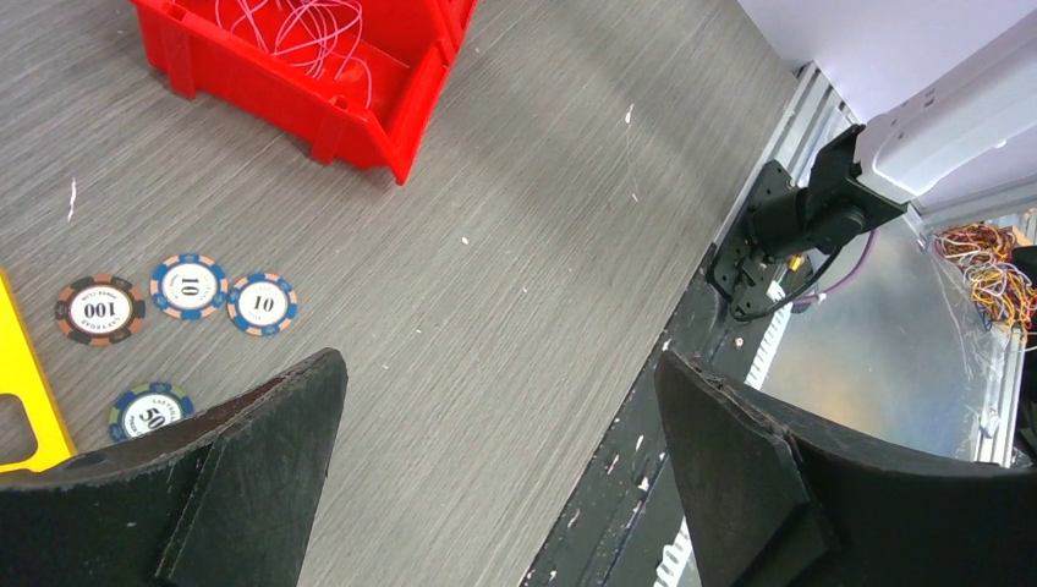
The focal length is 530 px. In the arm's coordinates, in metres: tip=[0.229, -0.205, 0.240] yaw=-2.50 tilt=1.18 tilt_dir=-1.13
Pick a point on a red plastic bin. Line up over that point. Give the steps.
Red plastic bin: at (214, 61)
Spot straight below the gripper: (355, 403)
Gap right in the picture ≈ -0.106 m
Gap up in the picture ≈ 0.186 m
Picture right, in the arm's axes = (cos(yaw), sin(yaw)) = (cos(-2.50), sin(-2.50)) = (-0.801, -0.598)
Picture up, in the arm's axes = (-sin(yaw), cos(yaw)) = (0.598, -0.801)
Move = gap right · picture right + gap up · picture up = -0.106 · (-0.801, -0.598) + 0.186 · (0.598, -0.801) = (0.196, -0.086) m
Goal = tip + move = (0.229, -0.205) + (0.196, -0.086) = (0.425, -0.291) m
Distance to move = √(0.196² + (-0.086)²) = 0.214 m
Lined up already (within 0.02 m)? 0.214 ≥ 0.02, so no
